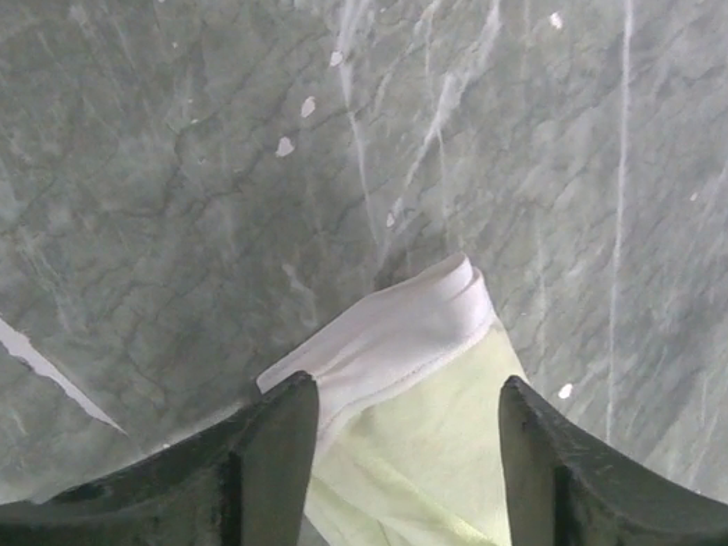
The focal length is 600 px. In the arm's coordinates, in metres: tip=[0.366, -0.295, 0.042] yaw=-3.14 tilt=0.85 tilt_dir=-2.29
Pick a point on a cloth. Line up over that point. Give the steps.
Cloth: at (408, 361)
Where the gripper would land: (365, 360)
Offset right in the picture ~ 0.012 m
Offset up in the picture ~ -0.002 m
Picture right, in the arm's axes = (cos(yaw), sin(yaw)) = (cos(-3.14), sin(-3.14)) = (-1.000, -0.002)
Picture up, in the arm's axes = (-sin(yaw), cos(yaw)) = (0.002, -1.000)
Move = offset right * picture right + offset up * picture up = 0.012 * (-1.000, -0.002) + (-0.002) * (0.002, -1.000) = (-0.012, 0.002) m
Goal = tip + move = (0.366, -0.295) + (-0.012, 0.002) = (0.354, -0.293) m
Length of the move = sqrt((-0.012)**2 + 0.002**2) = 0.012 m
Lined up before the move (within 0.02 m)? 0.012 < 0.02, so yes
